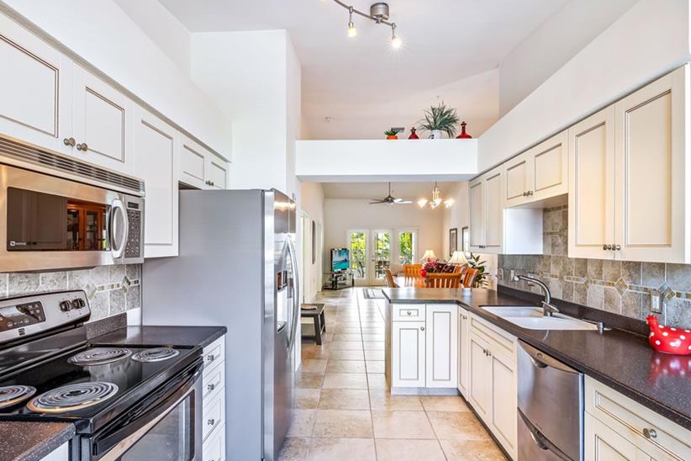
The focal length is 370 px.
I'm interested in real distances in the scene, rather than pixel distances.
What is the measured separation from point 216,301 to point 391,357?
6.11ft

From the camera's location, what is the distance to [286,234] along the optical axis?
8.29ft

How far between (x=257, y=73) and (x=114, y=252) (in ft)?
8.12

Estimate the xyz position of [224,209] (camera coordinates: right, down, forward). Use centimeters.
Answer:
(-73, -13, 219)

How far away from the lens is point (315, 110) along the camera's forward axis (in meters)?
5.66

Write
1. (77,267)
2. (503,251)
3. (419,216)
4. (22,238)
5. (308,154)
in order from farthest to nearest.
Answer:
(419,216) → (308,154) → (503,251) → (77,267) → (22,238)

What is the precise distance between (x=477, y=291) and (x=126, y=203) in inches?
135

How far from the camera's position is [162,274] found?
219 cm

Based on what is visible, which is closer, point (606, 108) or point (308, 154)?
point (606, 108)

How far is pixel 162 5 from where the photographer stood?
2979 mm

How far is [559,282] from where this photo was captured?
2.80m

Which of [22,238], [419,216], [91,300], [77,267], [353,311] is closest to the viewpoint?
[22,238]

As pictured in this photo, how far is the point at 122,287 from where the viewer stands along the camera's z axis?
6.95 ft

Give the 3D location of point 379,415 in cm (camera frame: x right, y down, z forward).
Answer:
(27, 150, 294)

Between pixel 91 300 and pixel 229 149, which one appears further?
pixel 229 149

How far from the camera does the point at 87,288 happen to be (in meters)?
1.86

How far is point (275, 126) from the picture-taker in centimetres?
340

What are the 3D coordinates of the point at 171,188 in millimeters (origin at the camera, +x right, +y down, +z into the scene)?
(-1013, -245, 2114)

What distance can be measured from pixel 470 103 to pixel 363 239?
725cm

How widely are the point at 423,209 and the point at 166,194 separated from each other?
33.9 feet

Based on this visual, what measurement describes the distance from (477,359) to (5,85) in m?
3.03

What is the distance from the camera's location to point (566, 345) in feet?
6.03

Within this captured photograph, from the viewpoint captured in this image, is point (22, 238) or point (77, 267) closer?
point (22, 238)
